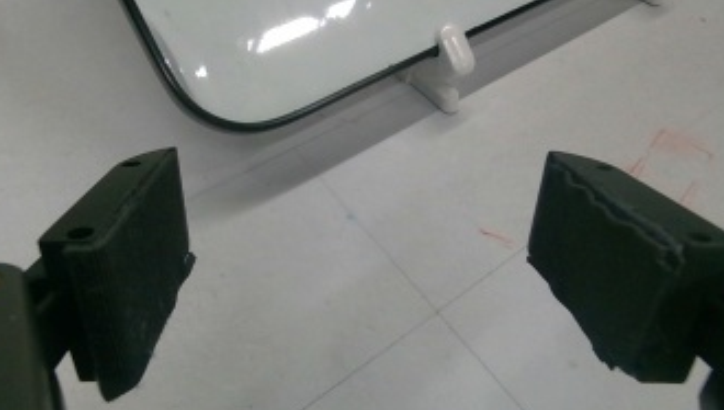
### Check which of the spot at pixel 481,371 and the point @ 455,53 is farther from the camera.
the point @ 455,53

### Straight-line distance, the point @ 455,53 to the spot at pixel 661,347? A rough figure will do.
155 mm

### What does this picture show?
Two dark gripper jaws are held open over a pale surface, with a glossy, dark-edged panel beyond them.

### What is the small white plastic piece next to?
The edge of the glossy panel

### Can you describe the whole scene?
A gripper's two black jaws are spread apart at the left and right, with nothing between them but a pale surface marked with thin crossing lines. At the top is a shiny, pale panel with a rounded corner and a dark rim, with a white plastic piece at its edge. There are a few faint reddish marks on the surface toward the right.

